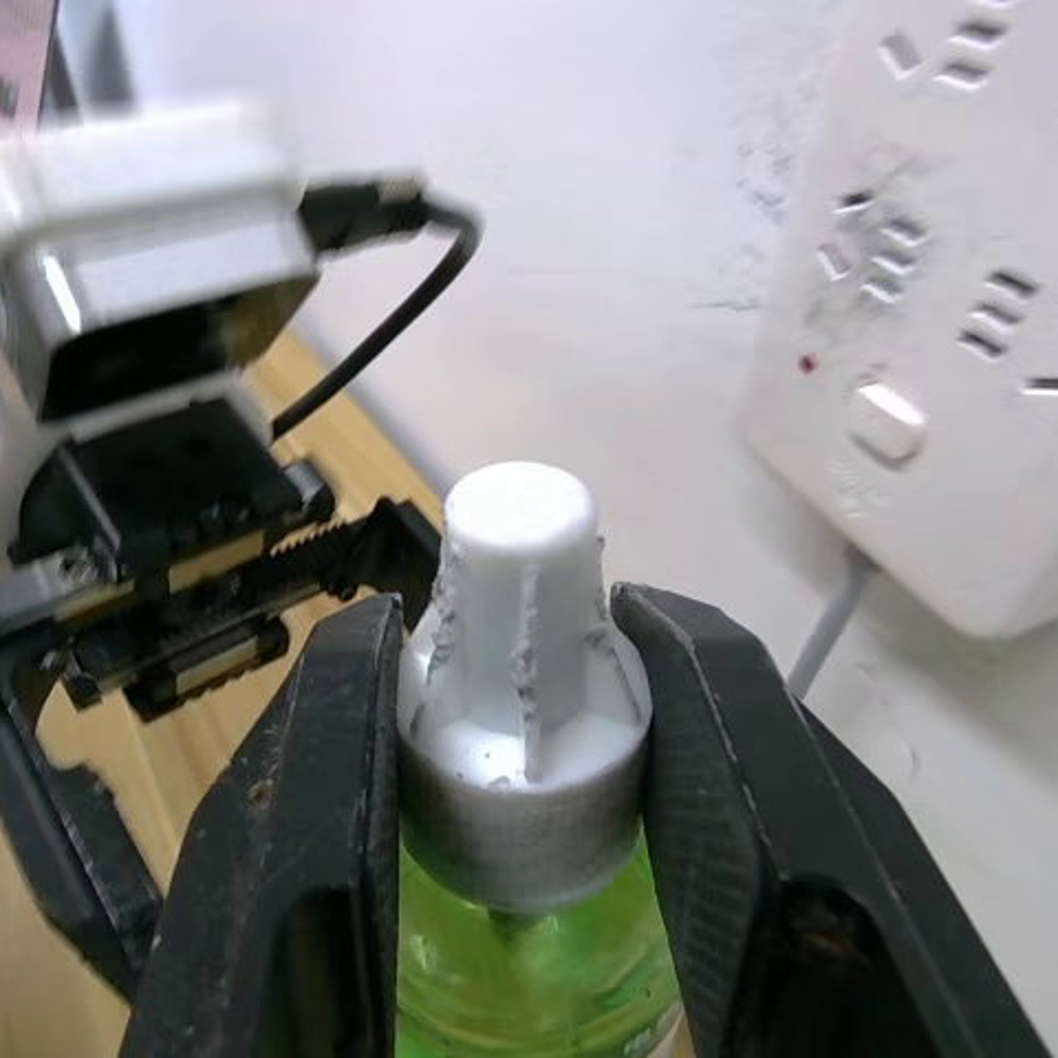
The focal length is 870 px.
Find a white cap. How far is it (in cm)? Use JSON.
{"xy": [521, 699], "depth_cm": 7.8}
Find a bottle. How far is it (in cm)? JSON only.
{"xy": [532, 942], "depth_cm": 9.2}
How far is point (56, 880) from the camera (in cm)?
12.3
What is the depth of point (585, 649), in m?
0.080
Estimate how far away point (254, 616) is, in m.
0.176
